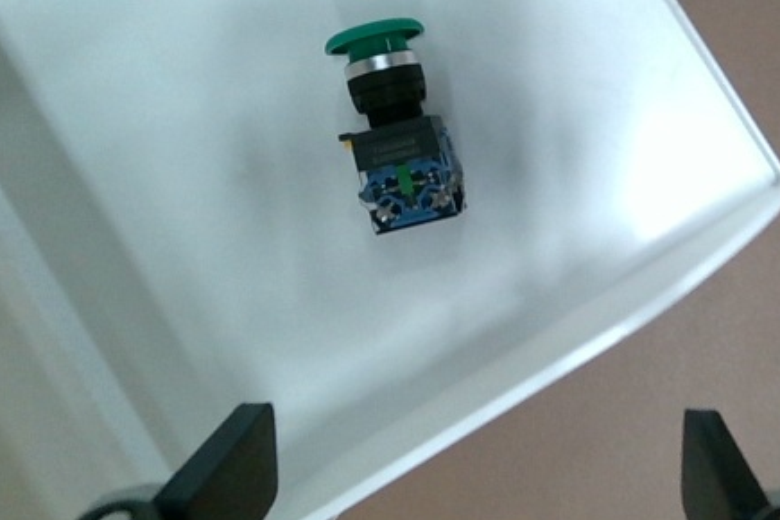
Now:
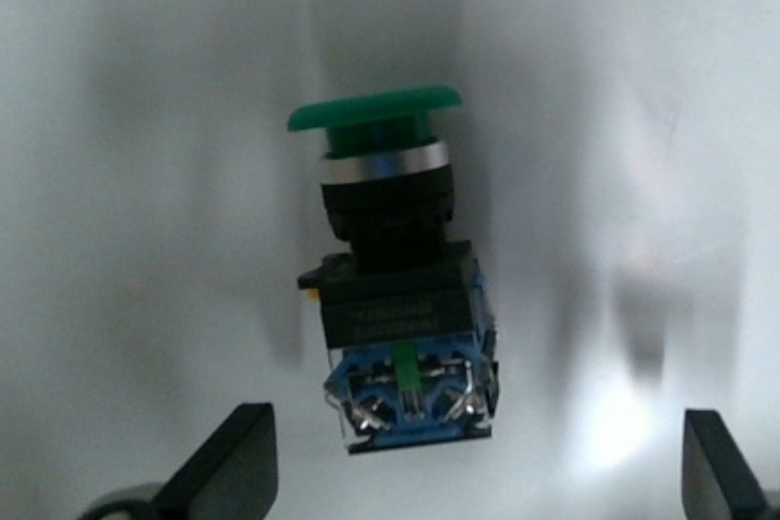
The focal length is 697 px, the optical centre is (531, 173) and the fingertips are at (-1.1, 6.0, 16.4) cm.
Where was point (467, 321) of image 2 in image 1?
[436, 148]
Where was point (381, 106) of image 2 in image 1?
[373, 28]
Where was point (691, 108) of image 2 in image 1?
[569, 24]
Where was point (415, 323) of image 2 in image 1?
[406, 151]
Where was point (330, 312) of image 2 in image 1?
[358, 150]
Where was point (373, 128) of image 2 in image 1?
[372, 41]
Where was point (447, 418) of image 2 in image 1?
[431, 208]
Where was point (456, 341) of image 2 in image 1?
[431, 160]
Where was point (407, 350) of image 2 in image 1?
[403, 168]
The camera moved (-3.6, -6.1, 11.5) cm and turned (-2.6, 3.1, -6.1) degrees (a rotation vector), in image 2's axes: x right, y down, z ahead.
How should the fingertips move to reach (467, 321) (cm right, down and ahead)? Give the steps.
Match in image 1: (436, 148)
Lens distortion: small
With the camera's turn undone = (436, 148) rotated by (2.6, -3.1, 6.1) degrees = (402, 104)
Parallax in y = 104 − 321 = -217 px
Pixels from centre = 104 − 173 = -69 px
Depth = (focal length × move down − pixels from centre × move ahead) ÷ parallax = (697 × (-6.1) − (-69) × 11.5) ÷ (-217) = (-4251.7 − (-793.5)) ÷ (-217) = -3458.2 ÷ (-217) = 15.9 cm
Right of the camera = (x − centre x) × depth ÷ focal length = (467 − 531) × 15.9 ÷ 697 = -1.5 cm
Down from the camera = (y − centre y) × depth ÷ focal length = (321 − 173) × 15.9 ÷ 697 = 3.4 cm
From the fingertips = (right, down, depth) − fingertips = (-1.5, 3.4, 15.9) − (-1.1, 6.0, 16.4) = (-0.4, -2.6, -0.5) cm
Would closing now pinch that exact spot? no
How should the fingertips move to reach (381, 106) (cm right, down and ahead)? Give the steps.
Match in image 1: (373, 28)
Lens distortion: small
With the camera's turn undone = (373, 28) rotated by (2.6, -3.1, 6.1) degrees = (349, -26)
Parallax in y = -26 − 106 = -132 px
Pixels from centre = -26 − 173 = -199 px
Depth = (focal length × move down − pixels from centre × move ahead) ÷ parallax = (697 × (-6.1) − (-199) × 11.5) ÷ (-132) = (-4251.7 − (-2288.5)) ÷ (-132) = -1963.2 ÷ (-132) = 14.9 cm
Right of the camera = (x − centre x) × depth ÷ focal length = (381 − 531) × 14.9 ÷ 697 = -3.2 cm
Down from the camera = (y − centre y) × depth ÷ focal length = (106 − 173) × 14.9 ÷ 697 = -1.4 cm
From the fingertips = (right, down, depth) − fingertips = (-3.2, -1.4, 14.9) − (-1.1, 6.0, 16.4) = (-2.1, -7.4, -1.5) cm
Would closing now pinch that exact spot? no
